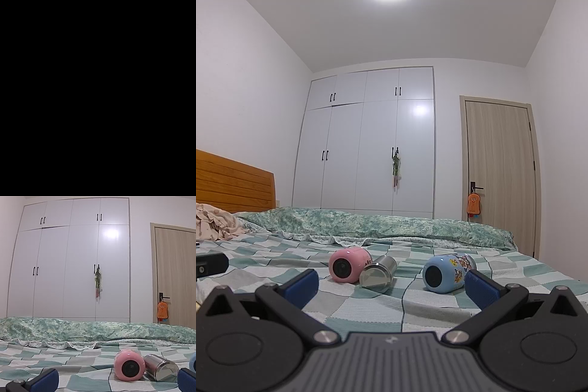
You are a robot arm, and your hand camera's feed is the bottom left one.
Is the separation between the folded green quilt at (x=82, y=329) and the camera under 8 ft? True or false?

true

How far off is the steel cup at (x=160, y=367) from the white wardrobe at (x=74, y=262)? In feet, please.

7.5 ft

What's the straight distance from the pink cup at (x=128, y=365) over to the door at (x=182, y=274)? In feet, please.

7.5 ft

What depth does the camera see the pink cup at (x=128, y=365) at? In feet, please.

1.5 ft

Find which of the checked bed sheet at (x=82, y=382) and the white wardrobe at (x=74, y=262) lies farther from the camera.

the white wardrobe

